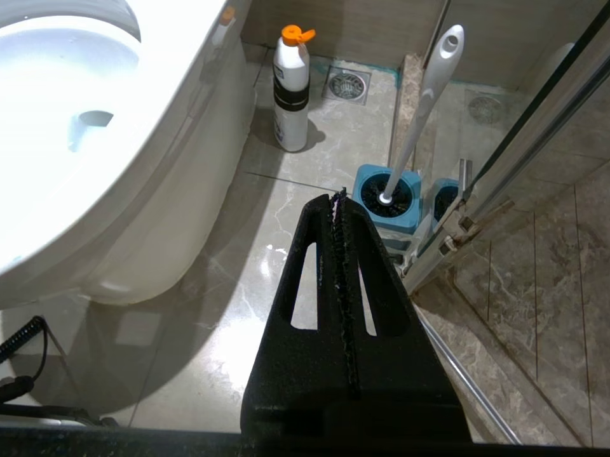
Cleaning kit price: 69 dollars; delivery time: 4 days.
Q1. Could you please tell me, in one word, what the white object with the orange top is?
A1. Bottle

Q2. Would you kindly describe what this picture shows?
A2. A black gripper points down at a tiled bathroom floor, with a white toilet on the left, a white cleaning bottle, and a long-handled brush in a blue holder beside a glass panel.

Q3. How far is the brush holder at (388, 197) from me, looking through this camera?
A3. 57.0 cm

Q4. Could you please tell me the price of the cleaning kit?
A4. The cleaning kit costs 69 dollars.

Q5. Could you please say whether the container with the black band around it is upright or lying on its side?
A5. It is standing upright on the floor.

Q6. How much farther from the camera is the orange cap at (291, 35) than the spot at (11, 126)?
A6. 8.2 cm

